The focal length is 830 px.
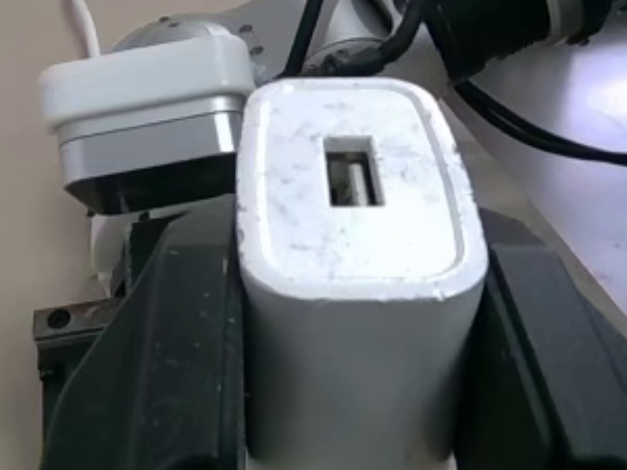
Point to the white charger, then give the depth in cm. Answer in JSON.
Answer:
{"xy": [353, 317], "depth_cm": 7.4}

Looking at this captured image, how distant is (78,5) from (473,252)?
0.50 metres

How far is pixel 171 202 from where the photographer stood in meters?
0.19

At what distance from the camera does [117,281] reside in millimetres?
226

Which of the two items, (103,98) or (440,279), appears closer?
(440,279)

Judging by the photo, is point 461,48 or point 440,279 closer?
point 440,279

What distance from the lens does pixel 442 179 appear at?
0.276ft

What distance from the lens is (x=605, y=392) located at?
68 mm

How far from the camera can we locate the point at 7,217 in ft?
1.11

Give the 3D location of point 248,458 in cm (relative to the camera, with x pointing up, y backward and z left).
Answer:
(-2.4, -9.1, 0.7)

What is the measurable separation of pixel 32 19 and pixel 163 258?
0.49 meters

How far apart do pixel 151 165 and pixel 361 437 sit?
0.343 feet

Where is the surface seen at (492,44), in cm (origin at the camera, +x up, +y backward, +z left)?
(6.8, -29.0, -6.3)

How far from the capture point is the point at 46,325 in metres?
0.21

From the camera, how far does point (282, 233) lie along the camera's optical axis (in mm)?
78

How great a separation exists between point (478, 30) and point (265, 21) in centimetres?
7.3

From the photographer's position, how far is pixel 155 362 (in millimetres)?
68
